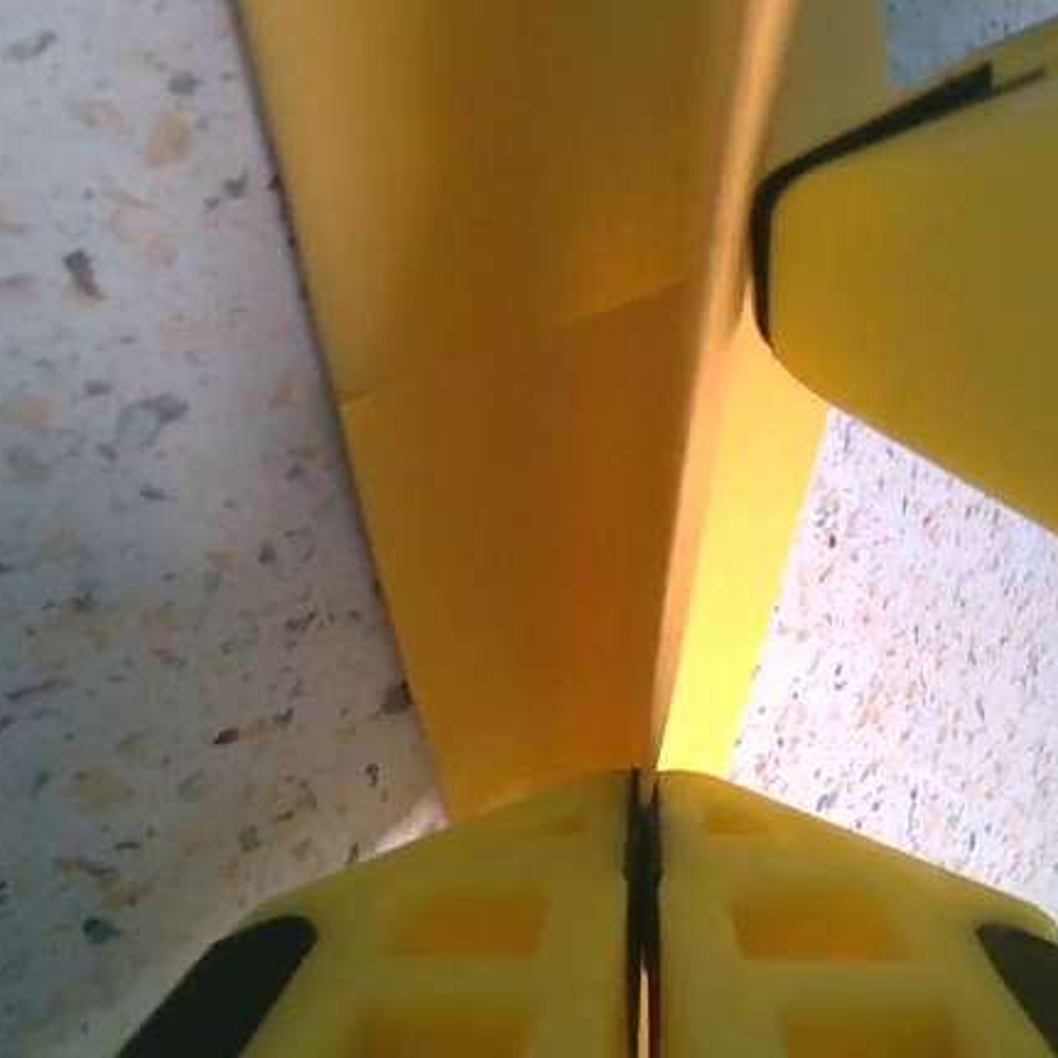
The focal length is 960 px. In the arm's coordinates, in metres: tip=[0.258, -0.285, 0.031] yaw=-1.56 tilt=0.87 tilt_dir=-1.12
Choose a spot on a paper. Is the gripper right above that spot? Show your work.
Paper: at (533, 249)
Spot straight below the gripper: (510, 755)
Error right in the image ≈ -0.005 m (measured parallel to the ground, though from here the point appears right of the landing spot)
Error up in the image ≈ 0.055 m
Image right, in the arm's axes = (cos(yaw), sin(yaw)) = (cos(-1.56), sin(-1.56)) = (0.011, -1.000)
Image up, in the arm's axes = (-sin(yaw), cos(yaw)) = (1.000, 0.011)
Move = error right * image right + error up * image up = -0.005 * (0.011, -1.000) + 0.055 * (1.000, 0.011) = (0.055, 0.006) m
New position = tip + move = (0.258, -0.285) + (0.055, 0.006) = (0.313, -0.279) m
Distance to move = sqrt(0.055^2 + 0.006^2) = 0.055 m
Lined up (within 0.02 m)? 0.055 >= 0.02, so no
